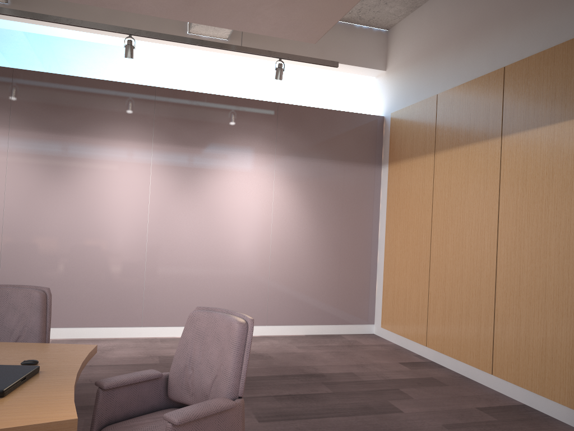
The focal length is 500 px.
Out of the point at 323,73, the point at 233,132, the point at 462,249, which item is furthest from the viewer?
the point at 323,73

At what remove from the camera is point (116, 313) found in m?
5.90

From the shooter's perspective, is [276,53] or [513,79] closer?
[513,79]

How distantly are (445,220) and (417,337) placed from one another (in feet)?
4.79

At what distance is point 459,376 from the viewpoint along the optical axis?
5.02m

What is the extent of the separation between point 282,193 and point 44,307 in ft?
12.6

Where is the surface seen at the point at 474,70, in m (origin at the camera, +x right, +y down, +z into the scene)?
(1.95, -1.50, 5.16)

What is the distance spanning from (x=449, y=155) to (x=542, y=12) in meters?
1.65

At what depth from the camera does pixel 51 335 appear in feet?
18.7

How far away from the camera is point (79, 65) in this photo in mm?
6105

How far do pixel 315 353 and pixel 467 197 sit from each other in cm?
239

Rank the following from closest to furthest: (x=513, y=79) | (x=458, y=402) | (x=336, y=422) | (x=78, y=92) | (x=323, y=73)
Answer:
(x=336, y=422), (x=458, y=402), (x=513, y=79), (x=78, y=92), (x=323, y=73)

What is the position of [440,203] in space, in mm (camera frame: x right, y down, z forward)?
(1723, -129, 5587)

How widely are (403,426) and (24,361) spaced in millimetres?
2639

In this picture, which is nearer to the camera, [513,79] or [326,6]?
[326,6]

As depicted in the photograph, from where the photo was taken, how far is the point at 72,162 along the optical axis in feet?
18.9

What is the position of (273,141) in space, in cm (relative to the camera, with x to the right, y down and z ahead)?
(-18, -96, 650)

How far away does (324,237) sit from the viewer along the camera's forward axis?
264 inches

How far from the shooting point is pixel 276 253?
256 inches

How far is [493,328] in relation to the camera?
467 centimetres

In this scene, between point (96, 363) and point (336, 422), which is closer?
point (336, 422)

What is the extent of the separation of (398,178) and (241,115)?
2.19 metres

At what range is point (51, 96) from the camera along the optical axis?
571cm
